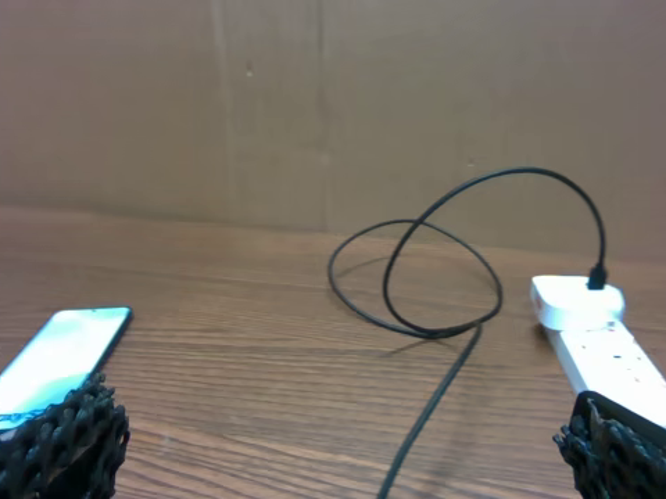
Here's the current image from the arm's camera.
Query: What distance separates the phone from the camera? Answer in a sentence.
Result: The camera is separated from the phone by 40.1 cm.
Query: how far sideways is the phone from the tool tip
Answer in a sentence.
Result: I need to move sideways to line up with the phone, and the move is 25.4 cm to the left.
